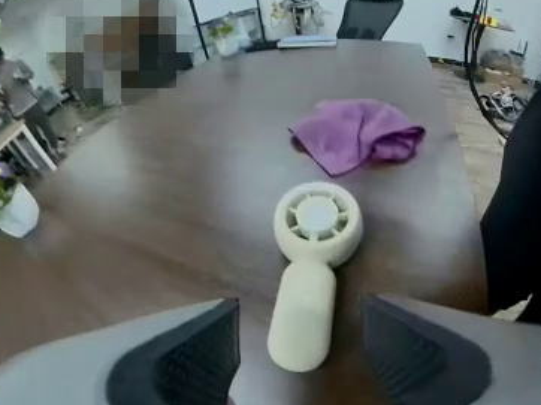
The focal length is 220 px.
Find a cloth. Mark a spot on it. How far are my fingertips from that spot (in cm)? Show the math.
Where the fingertips would meet: at (311, 293), depth ≈ 11.0 cm
Cloth: at (354, 132), depth ≈ 27.7 cm
Forward = object depth − fingertip depth = 27.7 − 11.0 = 16.7 cm
Right of the fingertips ≈ 6.7 cm
Down from the fingertips ≈ -12.6 cm
Straight-line distance = √(forward² + right² + down²) = √(16.7² + 6.7² + (-12.6)²) = 22.0 cm
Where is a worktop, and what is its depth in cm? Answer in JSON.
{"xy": [154, 215], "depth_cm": 25.5}
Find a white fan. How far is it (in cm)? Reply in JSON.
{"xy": [314, 229], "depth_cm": 16.9}
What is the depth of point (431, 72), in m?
0.48
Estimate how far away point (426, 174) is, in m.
0.25
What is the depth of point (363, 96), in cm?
40.7
